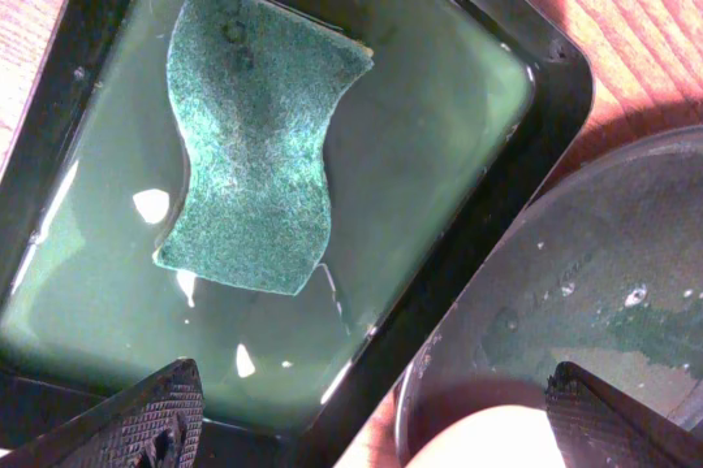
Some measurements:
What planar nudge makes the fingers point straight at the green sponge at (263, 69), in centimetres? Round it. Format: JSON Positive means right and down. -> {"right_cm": -4, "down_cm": -6}
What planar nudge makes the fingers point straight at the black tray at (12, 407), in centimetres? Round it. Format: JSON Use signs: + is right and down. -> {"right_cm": -17, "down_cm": 8}
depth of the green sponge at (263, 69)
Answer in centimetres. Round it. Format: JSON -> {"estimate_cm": 17}
